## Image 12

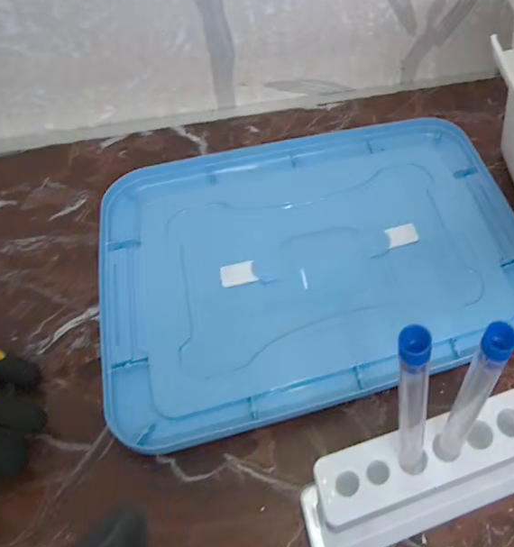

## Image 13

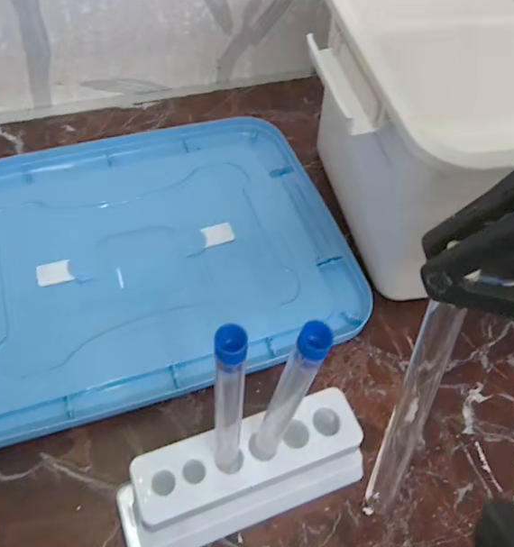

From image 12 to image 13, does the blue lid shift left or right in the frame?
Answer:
Left.
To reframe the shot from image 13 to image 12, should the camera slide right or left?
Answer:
Left.
